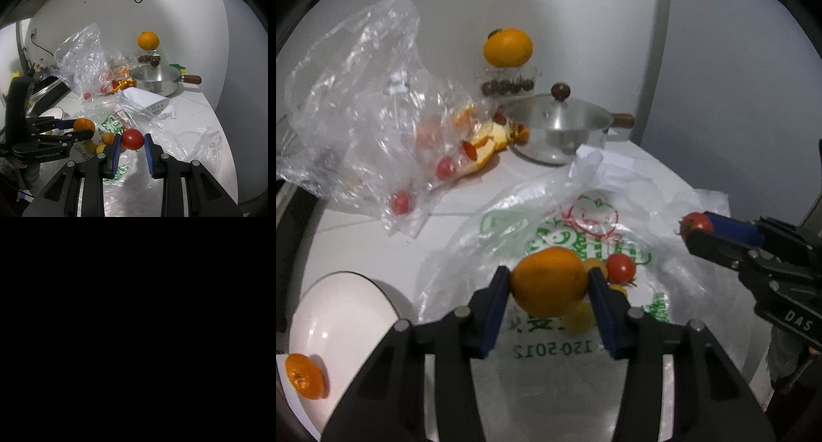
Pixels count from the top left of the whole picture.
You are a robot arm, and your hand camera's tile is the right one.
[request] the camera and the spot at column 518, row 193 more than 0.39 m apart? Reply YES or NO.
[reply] NO
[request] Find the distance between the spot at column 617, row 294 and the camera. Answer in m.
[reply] 0.094
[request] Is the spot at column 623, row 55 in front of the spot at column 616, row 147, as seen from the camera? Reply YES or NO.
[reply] NO
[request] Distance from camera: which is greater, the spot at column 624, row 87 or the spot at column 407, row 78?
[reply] spot at column 624, row 87
